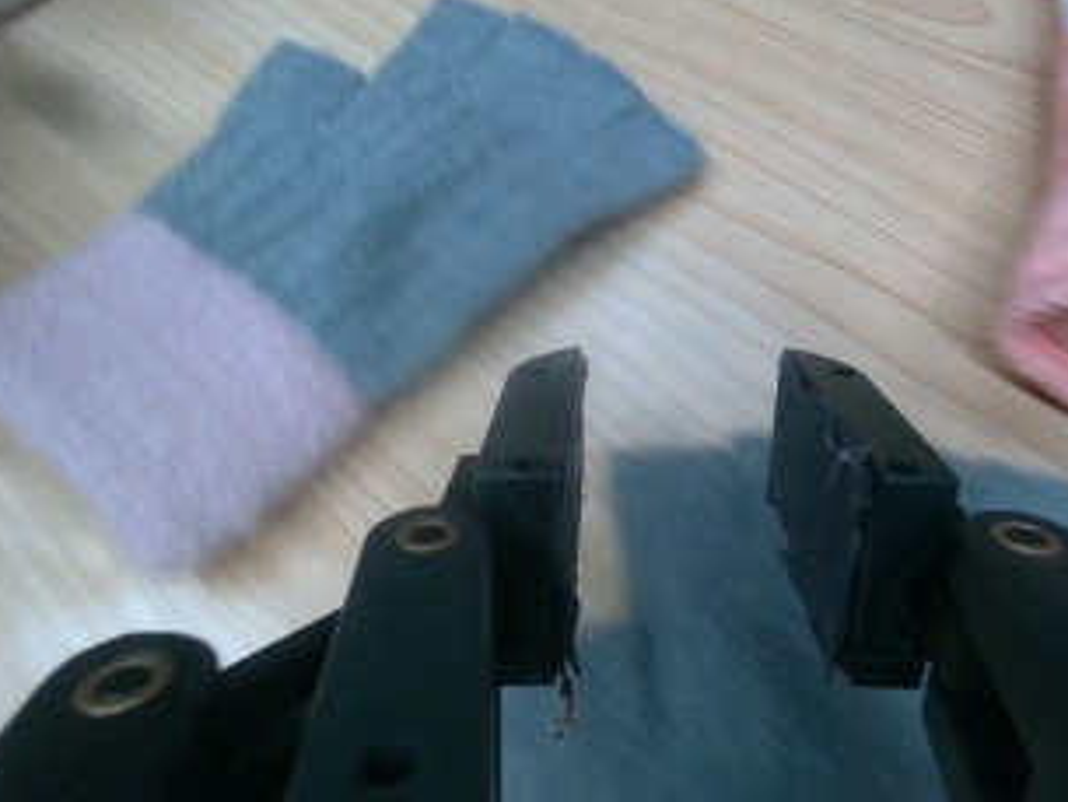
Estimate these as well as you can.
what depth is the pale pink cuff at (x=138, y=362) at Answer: approx. 6.1 inches
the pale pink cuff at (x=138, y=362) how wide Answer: approx. 1.9 inches
